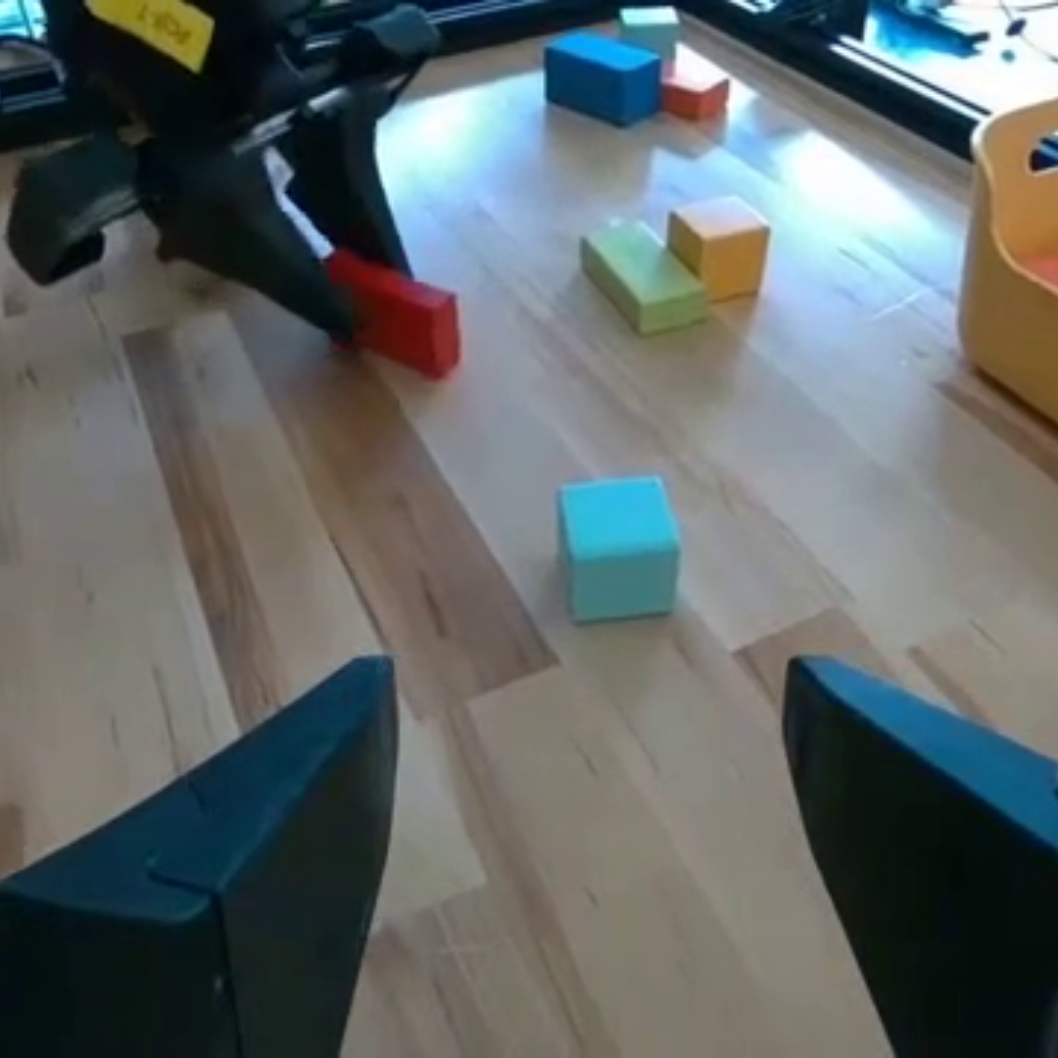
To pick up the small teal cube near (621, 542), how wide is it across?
0.031 m.
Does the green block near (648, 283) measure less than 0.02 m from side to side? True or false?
False.
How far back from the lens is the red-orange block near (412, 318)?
0.351 m.
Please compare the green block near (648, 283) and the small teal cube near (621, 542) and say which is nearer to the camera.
The small teal cube.
